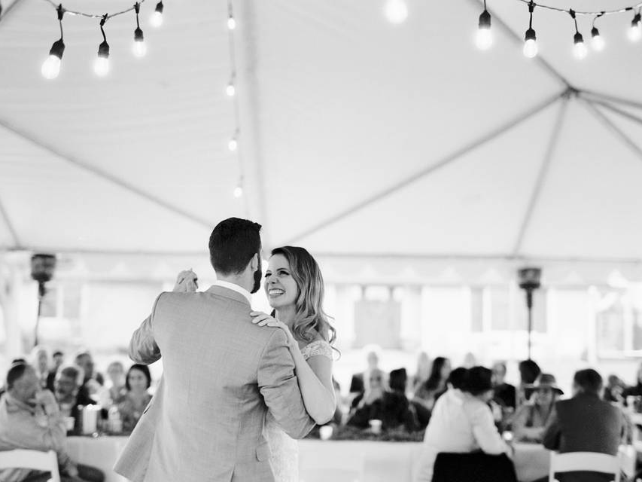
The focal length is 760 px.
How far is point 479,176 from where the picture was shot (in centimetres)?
738

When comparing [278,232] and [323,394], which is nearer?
[323,394]

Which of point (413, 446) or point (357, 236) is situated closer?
point (413, 446)

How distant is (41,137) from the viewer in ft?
21.9

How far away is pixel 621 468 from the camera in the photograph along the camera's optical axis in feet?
13.9

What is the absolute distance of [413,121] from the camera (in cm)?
639

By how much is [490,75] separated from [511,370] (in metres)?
11.8

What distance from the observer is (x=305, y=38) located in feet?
17.7

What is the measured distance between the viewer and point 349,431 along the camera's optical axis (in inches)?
191

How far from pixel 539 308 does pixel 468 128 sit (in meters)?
12.1

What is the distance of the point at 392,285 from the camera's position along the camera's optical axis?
1840cm

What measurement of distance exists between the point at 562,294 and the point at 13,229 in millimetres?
12900

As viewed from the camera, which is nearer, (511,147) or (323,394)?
(323,394)

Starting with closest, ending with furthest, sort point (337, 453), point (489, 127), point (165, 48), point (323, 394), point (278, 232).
1. point (323, 394)
2. point (337, 453)
3. point (165, 48)
4. point (489, 127)
5. point (278, 232)

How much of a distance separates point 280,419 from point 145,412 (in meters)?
0.44

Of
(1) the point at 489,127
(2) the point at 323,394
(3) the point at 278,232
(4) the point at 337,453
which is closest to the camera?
(2) the point at 323,394

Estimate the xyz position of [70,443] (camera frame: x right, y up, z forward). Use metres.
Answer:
(-1.59, -1.28, 4.83)

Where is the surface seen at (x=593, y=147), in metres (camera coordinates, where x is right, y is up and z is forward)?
(2.41, 0.83, 6.75)

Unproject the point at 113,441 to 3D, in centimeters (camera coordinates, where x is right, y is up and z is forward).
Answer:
(-133, -129, 488)

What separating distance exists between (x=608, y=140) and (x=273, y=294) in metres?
5.13

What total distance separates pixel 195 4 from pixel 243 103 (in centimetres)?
133

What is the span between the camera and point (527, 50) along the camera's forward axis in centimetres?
349

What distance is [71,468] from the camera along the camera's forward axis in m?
4.61
